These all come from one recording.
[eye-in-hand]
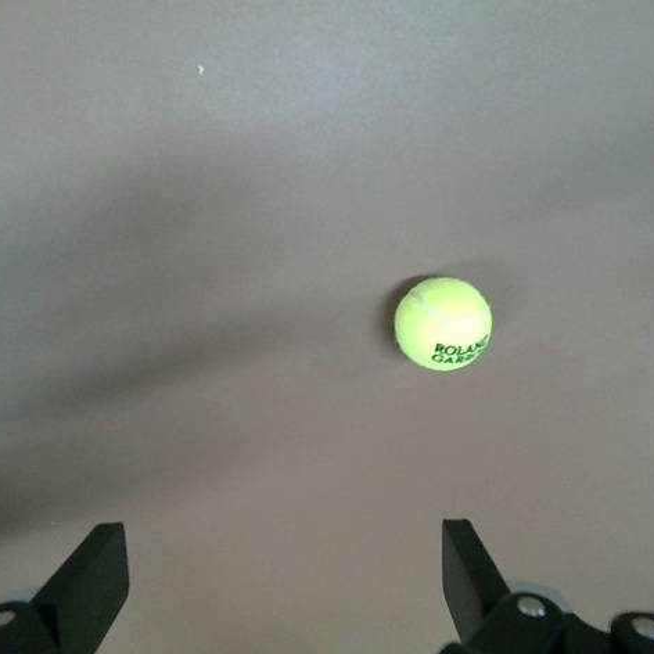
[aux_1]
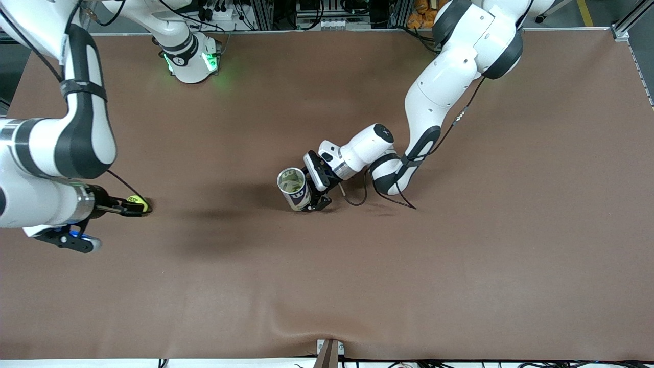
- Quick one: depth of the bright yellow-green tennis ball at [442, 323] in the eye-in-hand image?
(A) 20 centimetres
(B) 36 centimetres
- (B)
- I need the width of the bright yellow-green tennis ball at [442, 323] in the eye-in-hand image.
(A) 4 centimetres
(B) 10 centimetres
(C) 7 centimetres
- (C)
